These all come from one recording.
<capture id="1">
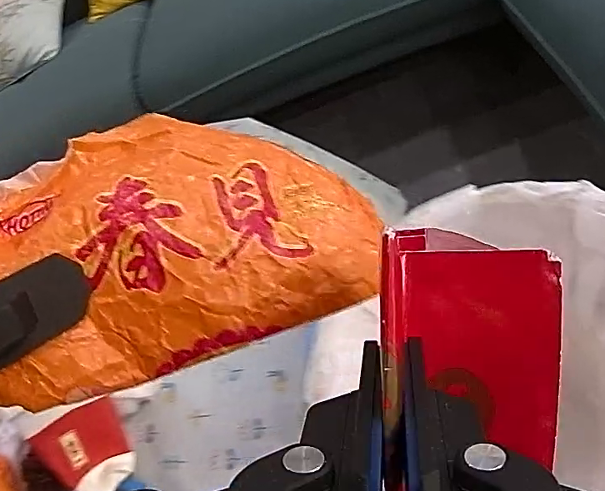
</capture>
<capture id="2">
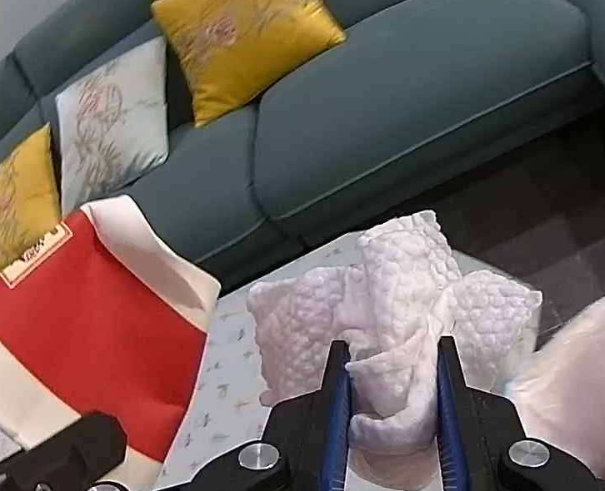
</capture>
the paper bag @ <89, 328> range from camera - 15.0 centimeters
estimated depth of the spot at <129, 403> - 15.4 centimeters
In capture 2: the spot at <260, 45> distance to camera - 115.2 centimeters
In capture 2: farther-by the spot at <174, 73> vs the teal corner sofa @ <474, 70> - 49.2 centimeters
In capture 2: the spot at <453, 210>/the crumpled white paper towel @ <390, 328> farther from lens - The spot at <453, 210>
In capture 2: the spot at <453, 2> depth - 98.0 centimeters
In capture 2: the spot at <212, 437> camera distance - 49.6 centimeters
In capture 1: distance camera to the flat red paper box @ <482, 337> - 12.2 centimeters
